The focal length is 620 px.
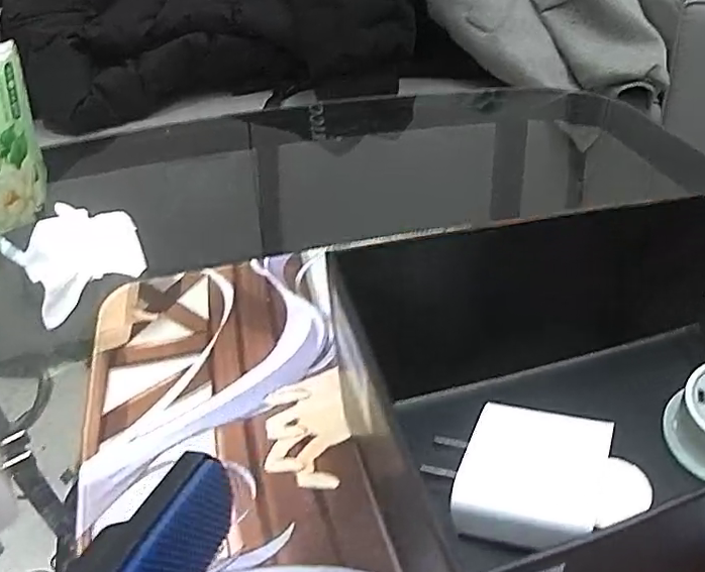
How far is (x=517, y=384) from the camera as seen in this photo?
0.237 metres

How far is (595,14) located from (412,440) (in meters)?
0.797

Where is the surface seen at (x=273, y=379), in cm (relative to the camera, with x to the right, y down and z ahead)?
(-3.4, 3.8, 25.5)

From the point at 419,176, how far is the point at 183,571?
0.352 metres

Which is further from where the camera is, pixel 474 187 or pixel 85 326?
pixel 474 187

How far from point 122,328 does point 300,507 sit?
140 millimetres

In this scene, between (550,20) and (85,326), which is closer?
(85,326)

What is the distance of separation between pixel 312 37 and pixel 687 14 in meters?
0.529

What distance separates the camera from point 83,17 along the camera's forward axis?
775 mm

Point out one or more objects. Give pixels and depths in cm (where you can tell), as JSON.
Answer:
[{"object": "white square charger", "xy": [532, 484], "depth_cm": 16.7}, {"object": "glossy anime-print mat", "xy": [255, 515], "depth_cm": 20.0}, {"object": "matte black open box", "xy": [547, 272], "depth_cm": 21.6}, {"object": "dark glass tabletop", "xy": [396, 161]}]

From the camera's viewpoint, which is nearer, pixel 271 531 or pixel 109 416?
pixel 271 531

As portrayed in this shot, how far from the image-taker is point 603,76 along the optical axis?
2.567 feet

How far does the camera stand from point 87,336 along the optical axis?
0.287 m

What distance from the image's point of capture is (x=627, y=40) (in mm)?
781

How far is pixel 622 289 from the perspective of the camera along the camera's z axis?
22.9cm

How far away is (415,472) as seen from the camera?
12.1cm

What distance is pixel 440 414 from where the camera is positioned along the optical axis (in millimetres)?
229

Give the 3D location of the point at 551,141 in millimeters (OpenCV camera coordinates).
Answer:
(155, -115, 462)
